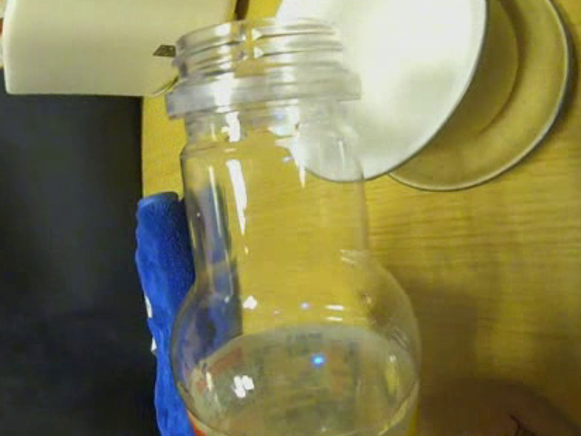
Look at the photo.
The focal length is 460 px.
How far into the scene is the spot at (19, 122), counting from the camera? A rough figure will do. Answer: 40cm
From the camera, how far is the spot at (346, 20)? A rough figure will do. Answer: 15cm
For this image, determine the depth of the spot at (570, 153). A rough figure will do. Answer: 12cm
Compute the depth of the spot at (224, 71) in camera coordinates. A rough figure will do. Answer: 8cm
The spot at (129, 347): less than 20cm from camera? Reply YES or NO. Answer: NO
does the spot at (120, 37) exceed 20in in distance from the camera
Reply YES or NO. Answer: NO
